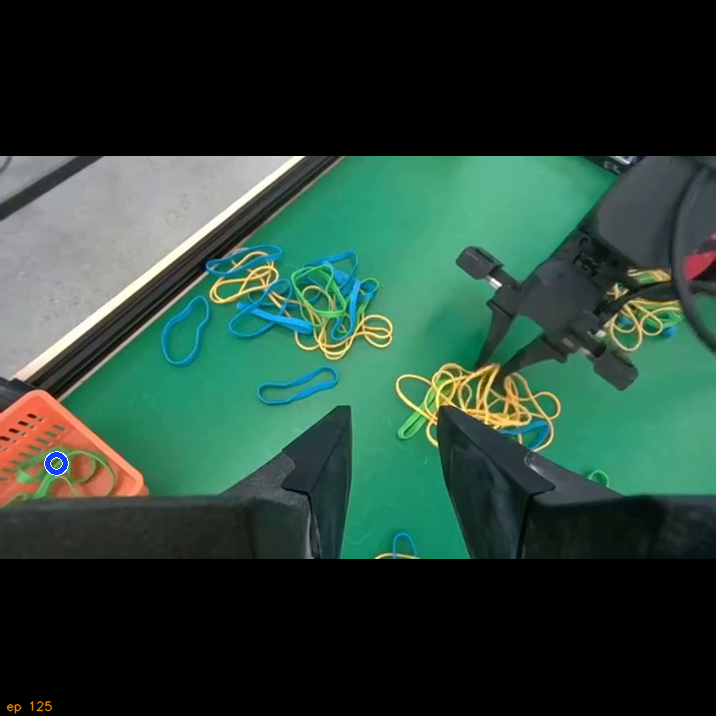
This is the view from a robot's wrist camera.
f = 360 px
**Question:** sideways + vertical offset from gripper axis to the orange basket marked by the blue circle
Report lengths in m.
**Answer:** Lining up the fingers on the orange basket marked by the blue circle means moving them 0.253 m to the left and 0.119 m down.

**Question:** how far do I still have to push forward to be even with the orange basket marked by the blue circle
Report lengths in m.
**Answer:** Along where the gripper points, the separation between its tips and the orange basket marked by the blue circle is 0.142 m.

